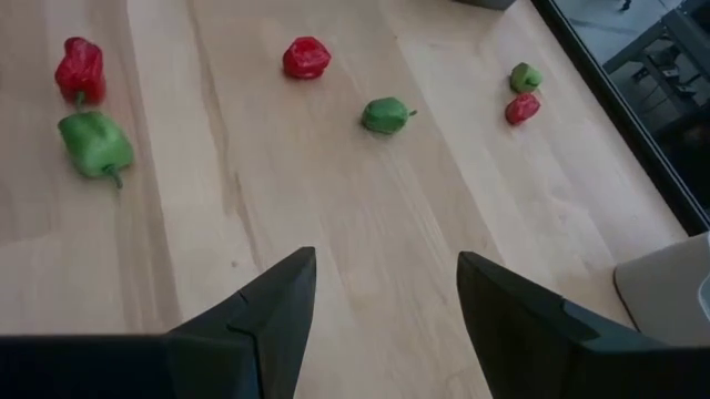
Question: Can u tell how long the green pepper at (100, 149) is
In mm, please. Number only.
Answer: 44

